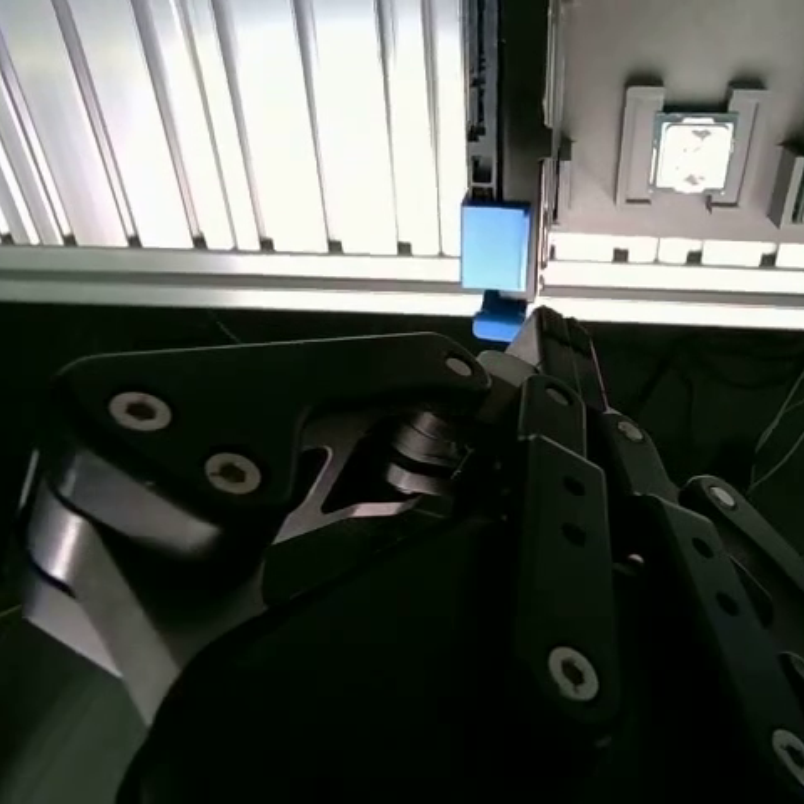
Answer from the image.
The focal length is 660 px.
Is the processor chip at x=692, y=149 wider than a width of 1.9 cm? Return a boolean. True
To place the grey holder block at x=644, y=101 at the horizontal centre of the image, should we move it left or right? Left.
